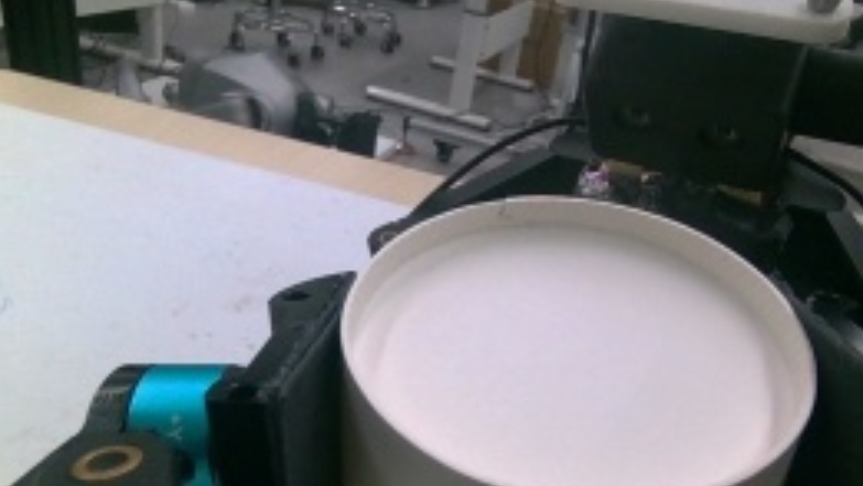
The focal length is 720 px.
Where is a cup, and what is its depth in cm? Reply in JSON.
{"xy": [580, 362], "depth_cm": 8.5}
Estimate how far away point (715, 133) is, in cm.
14.9
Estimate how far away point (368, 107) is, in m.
2.64
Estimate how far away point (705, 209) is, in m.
0.16
